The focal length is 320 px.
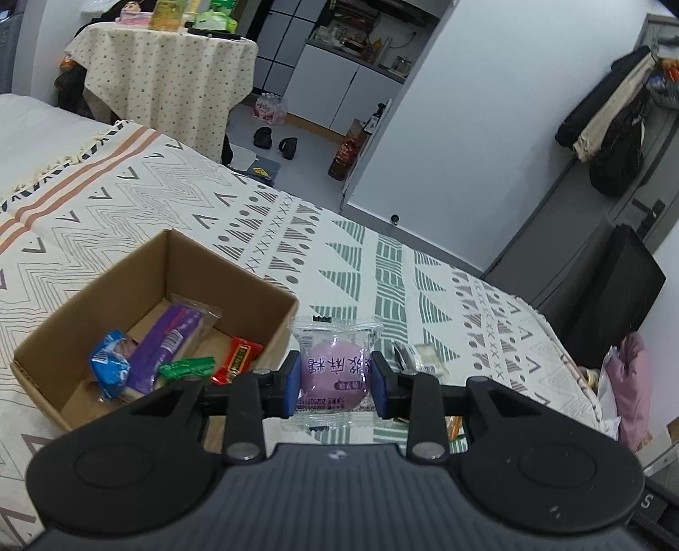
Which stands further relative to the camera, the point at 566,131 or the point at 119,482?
the point at 566,131

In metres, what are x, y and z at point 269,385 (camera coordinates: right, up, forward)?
(-0.023, -0.035, 0.102)

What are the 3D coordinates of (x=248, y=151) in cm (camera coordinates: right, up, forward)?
(-53.0, 79.9, 174.2)

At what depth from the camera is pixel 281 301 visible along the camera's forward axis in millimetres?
279

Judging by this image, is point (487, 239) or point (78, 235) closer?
point (78, 235)

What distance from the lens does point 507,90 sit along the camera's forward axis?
1104 mm

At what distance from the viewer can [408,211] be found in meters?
1.600

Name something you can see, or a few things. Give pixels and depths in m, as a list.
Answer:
- blue packet (109,360): 0.198 m
- side table (170,72): 0.565 m
- open cardboard box (127,293): 0.250 m
- red packet (237,358): 0.289 m
- long purple packet (164,343): 0.250 m
- round purple snack (334,373): 0.135 m

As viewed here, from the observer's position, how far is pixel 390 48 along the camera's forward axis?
2312 mm

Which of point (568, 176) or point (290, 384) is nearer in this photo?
point (290, 384)

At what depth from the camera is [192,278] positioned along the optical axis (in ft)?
0.970

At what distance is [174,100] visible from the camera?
2.081 feet

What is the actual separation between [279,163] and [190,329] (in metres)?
1.715

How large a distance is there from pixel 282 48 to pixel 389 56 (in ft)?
3.399

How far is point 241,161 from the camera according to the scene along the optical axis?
1.622m

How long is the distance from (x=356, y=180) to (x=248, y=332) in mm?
1428

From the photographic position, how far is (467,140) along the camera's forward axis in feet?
4.293

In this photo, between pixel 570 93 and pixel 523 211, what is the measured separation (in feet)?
2.376
